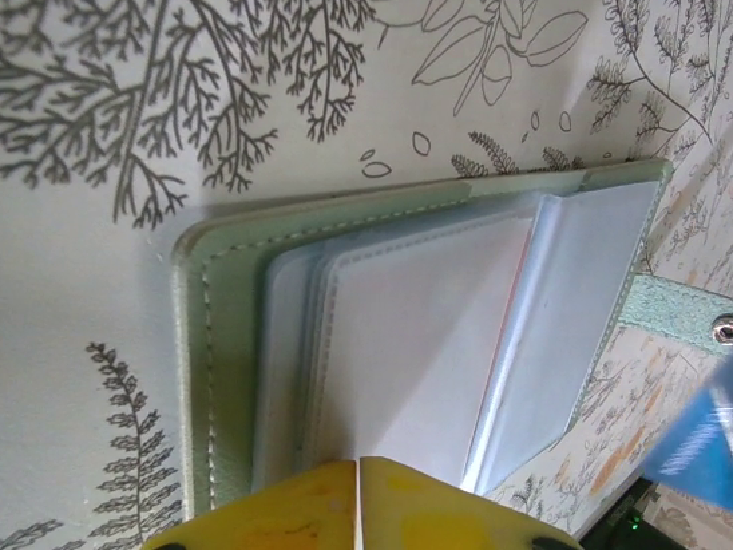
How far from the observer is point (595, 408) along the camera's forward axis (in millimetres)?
246

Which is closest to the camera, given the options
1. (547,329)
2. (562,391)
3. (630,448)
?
(547,329)

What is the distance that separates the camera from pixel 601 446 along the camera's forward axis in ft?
0.956

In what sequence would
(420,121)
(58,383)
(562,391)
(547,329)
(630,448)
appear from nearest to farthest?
1. (58,383)
2. (420,121)
3. (547,329)
4. (562,391)
5. (630,448)

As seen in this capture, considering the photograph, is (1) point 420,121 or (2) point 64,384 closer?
(2) point 64,384

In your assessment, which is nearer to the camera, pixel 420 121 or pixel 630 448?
pixel 420 121

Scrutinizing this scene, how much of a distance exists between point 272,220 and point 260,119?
0.043 feet

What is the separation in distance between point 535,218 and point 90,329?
8.8 cm

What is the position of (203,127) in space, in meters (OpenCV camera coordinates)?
(-0.019, -0.017, 0.061)

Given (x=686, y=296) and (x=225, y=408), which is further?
(x=686, y=296)

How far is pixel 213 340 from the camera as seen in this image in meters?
0.070

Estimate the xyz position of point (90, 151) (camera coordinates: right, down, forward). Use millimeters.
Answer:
(-29, -13, 53)

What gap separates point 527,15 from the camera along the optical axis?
9.4 centimetres

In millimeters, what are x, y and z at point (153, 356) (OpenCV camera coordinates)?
(-28, 11, 68)

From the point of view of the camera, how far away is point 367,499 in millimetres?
73

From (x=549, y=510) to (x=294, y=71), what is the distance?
27.1 centimetres

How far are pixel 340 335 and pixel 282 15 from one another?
0.044m

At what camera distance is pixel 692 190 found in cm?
20.7

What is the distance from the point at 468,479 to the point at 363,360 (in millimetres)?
75

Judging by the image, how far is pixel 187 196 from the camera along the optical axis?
6.3cm

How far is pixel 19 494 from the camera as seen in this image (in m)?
0.062

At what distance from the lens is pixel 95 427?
0.066m

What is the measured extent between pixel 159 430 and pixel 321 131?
1.91 inches
